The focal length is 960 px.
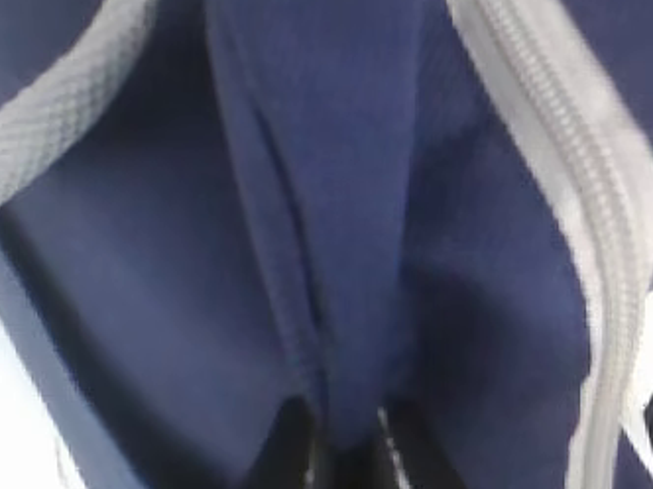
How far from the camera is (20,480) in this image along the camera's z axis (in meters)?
0.319

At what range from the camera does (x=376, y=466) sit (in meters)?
0.100

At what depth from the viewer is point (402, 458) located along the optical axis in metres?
0.099

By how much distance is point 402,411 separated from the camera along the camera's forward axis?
114 millimetres

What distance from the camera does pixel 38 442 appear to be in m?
0.322

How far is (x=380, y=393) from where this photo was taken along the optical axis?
0.375 ft
